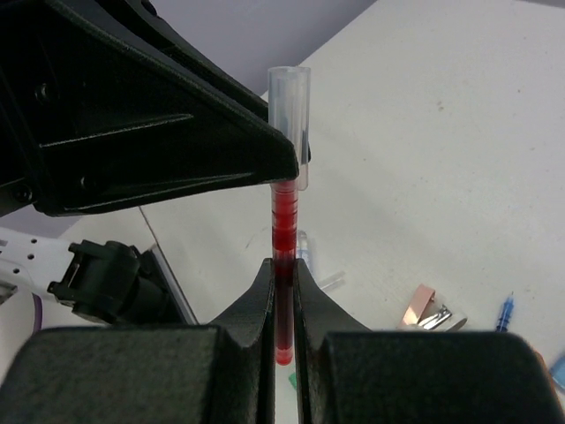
### How far away from the viewer does the spot at pixel (x=320, y=321) sit? I need it in meters.
It's about 0.085 m away.

### Quick one: depth of the spot at pixel (x=455, y=308)? I need it in meters.
Maybe 0.358 m.

### Does the spot at pixel (x=109, y=102) appear closer to the camera than the spot at pixel (x=450, y=182) in this picture? (yes/no)
Yes.

### Which is further into the scene, the spot at pixel (x=365, y=131) or the spot at pixel (x=229, y=170)?
It's the spot at pixel (x=365, y=131).

### How much distance separates the camera from the spot at pixel (x=225, y=163)? I need it in meters.
Roughly 0.115 m from the viewpoint.

